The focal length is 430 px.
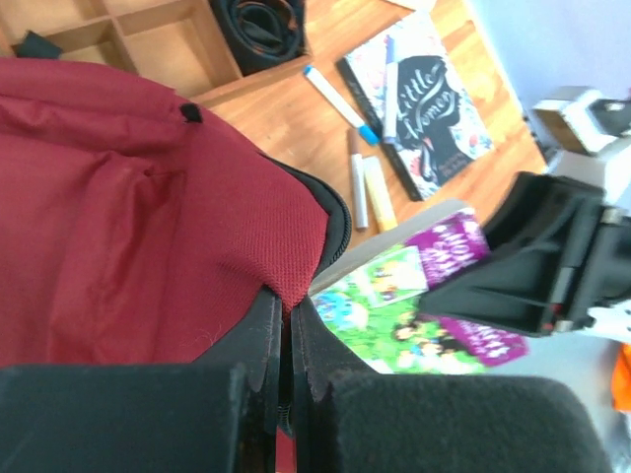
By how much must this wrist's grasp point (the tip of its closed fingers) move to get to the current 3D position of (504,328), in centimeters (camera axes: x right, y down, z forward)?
(13.7, 4.2, 14.5)

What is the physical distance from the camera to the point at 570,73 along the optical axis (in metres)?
0.645

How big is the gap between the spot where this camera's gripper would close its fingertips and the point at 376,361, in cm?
19.0

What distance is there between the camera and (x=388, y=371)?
318mm

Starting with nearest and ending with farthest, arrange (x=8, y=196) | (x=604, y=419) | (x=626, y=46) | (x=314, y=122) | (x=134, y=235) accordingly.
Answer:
(x=8, y=196)
(x=134, y=235)
(x=314, y=122)
(x=626, y=46)
(x=604, y=419)

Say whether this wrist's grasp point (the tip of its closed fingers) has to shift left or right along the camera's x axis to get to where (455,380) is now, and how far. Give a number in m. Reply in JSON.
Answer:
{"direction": "right", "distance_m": 0.022}

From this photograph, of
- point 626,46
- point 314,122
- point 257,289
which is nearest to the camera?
point 257,289

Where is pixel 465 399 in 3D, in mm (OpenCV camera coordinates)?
(12, 13, 34)

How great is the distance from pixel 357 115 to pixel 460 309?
0.292 metres

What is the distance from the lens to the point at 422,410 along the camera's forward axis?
0.108 feet

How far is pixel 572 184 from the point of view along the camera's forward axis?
0.925ft

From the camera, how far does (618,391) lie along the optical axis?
0.770m

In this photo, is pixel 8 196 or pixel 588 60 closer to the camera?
pixel 8 196

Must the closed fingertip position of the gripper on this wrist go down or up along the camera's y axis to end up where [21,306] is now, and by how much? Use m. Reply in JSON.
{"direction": "down", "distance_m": 0.032}

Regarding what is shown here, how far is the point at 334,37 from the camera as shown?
0.504 meters

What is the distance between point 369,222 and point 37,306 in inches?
14.07

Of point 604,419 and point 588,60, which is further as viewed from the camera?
point 604,419

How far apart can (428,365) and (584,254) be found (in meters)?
0.127

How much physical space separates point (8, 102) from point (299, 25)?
0.259m

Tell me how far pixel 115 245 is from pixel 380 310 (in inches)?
8.22

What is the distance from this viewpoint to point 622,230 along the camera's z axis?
0.286 m

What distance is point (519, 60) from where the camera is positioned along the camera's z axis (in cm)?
68.1

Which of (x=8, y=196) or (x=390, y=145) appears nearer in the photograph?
(x=8, y=196)

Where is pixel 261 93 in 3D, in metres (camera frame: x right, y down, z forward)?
(-0.059, -0.155, 0.458)

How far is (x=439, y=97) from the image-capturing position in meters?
0.542

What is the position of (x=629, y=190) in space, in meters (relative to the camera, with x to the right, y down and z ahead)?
(0.504, -0.074, 0.711)

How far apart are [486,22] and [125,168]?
1.985 ft
